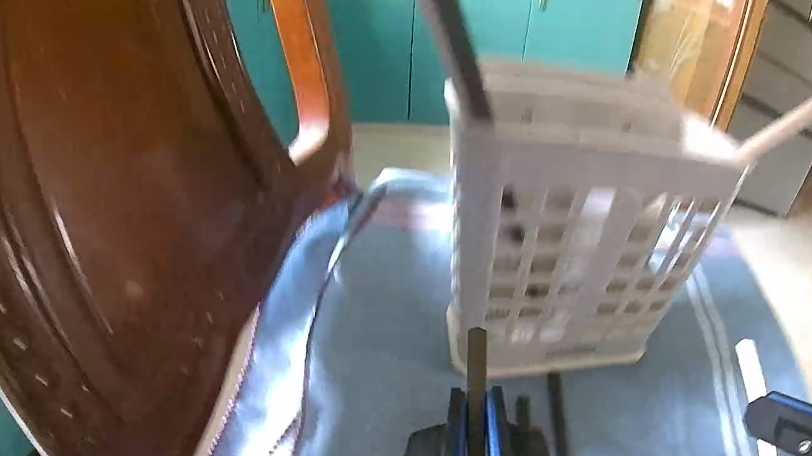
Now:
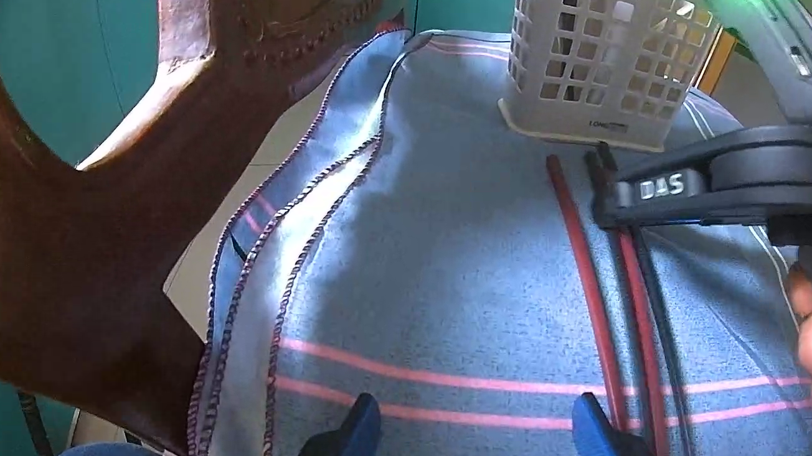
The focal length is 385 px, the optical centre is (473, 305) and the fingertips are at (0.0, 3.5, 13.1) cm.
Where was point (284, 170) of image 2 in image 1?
[217, 453]
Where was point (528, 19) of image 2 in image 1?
[458, 250]
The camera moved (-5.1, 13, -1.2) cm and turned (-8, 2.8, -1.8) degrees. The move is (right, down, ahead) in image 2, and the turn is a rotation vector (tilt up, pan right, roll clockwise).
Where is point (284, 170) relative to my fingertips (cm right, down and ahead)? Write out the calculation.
In image 1: (217, 453)
Lens distortion: too large to triangulate
Depth ≈ 18.8 cm
Right of the camera ≈ -10.7 cm
Down from the camera ≈ -7.6 cm
From the fingertips = (right, down, depth) - fingertips = (-10.7, -7.6, 18.8) - (0.0, 3.5, 13.1) = (-10.7, -11.1, 5.7) cm
If I closed now, would that point be between the fingertips? no
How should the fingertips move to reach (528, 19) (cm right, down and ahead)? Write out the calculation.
In image 1: (458, 250)
Lens distortion: too large to triangulate
Depth ≈ 19.3 cm
Right of the camera ≈ 3.5 cm
Down from the camera ≈ -18.3 cm
From the fingertips = (right, down, depth) - fingertips = (3.5, -18.3, 19.3) - (0.0, 3.5, 13.1) = (3.5, -21.8, 6.2) cm
If I closed now, would that point be between the fingertips? no
